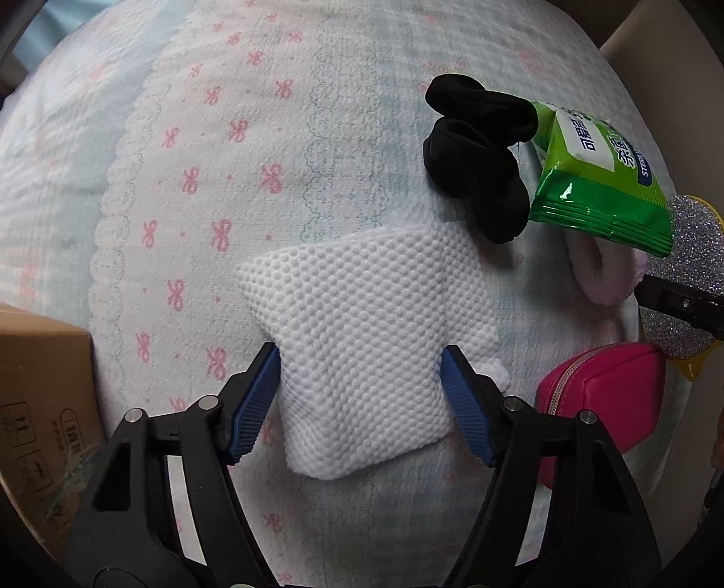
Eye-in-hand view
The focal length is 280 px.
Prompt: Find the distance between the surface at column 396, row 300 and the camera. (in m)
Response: 0.11 m.

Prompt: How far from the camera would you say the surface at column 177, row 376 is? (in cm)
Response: 11 cm.

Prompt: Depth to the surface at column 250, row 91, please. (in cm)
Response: 13 cm.

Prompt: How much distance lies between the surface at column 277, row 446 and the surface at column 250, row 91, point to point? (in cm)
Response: 19 cm.

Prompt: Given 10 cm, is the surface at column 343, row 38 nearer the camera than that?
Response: No.

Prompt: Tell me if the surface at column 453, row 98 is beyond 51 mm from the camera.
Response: Yes.

